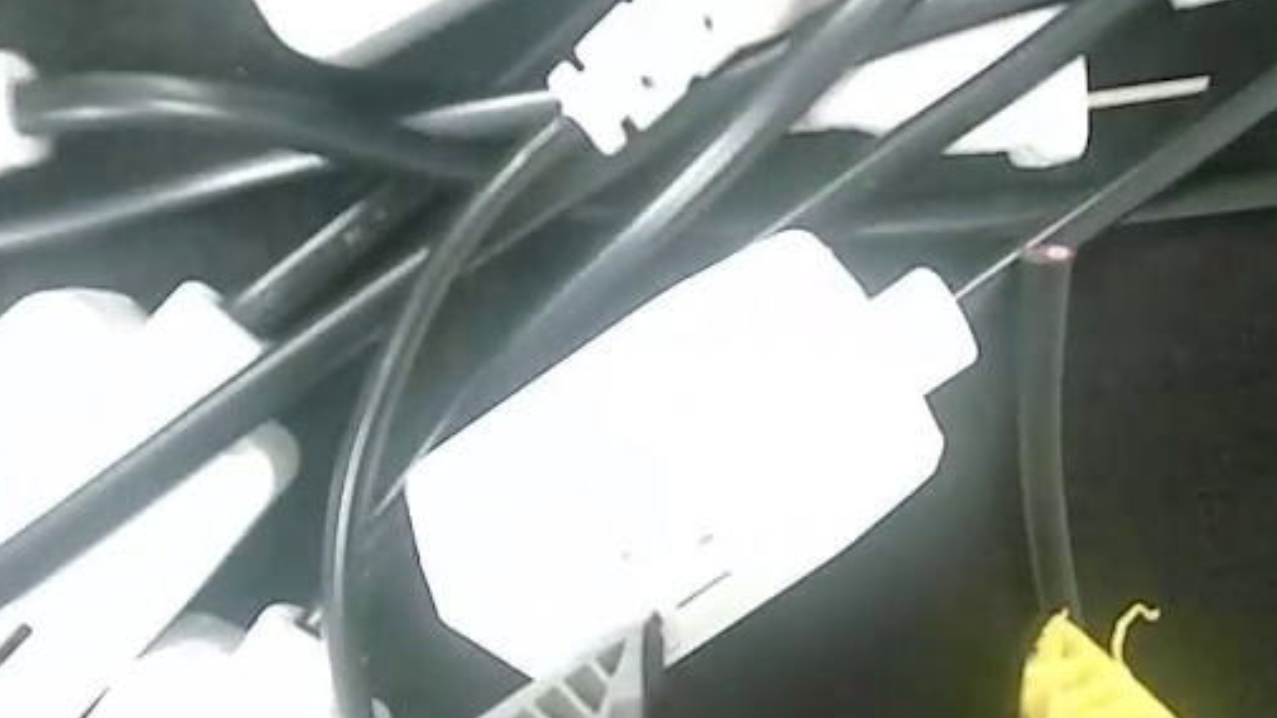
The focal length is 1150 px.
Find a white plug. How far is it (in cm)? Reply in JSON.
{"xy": [694, 453], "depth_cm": 11.1}
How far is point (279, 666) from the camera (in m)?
0.112
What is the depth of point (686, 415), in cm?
11.0
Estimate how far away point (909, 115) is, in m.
0.105
